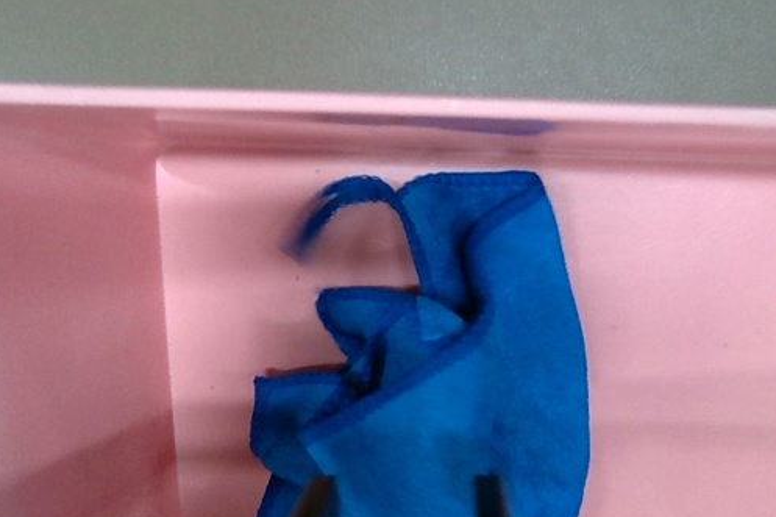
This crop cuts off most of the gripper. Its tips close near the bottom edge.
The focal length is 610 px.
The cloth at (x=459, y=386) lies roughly 0.049 m from the fingertips.
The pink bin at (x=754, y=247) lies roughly 0.162 m from the fingertips.
